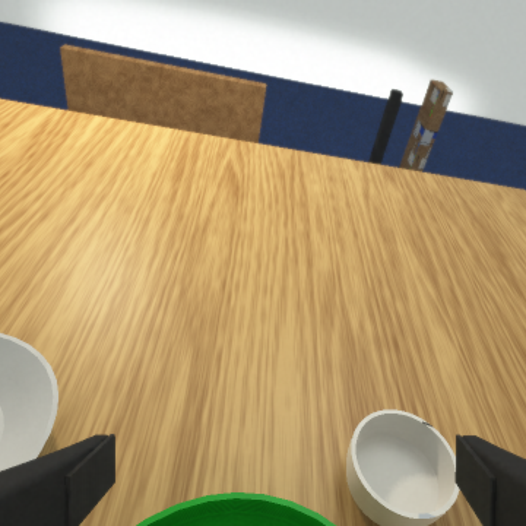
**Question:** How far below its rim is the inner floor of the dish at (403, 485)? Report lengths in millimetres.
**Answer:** 22

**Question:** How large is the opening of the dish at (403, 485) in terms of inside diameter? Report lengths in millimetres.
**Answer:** 64

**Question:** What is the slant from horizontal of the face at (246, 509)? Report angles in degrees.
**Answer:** 73

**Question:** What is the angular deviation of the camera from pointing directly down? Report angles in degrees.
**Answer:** 52

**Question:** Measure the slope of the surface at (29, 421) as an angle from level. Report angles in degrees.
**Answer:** 36

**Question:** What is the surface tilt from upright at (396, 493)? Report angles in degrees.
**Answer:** 90

